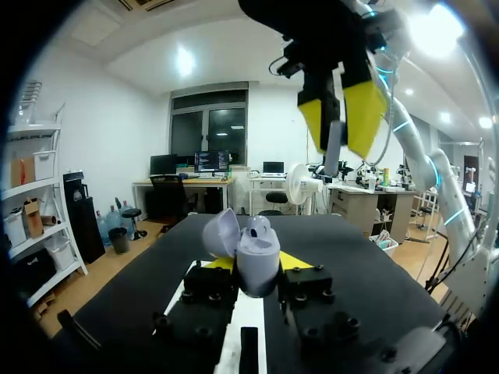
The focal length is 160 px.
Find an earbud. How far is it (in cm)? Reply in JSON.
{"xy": [259, 224], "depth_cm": 10.3}
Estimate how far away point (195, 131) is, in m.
2.958
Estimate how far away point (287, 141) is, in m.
2.771
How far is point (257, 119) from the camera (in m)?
2.758
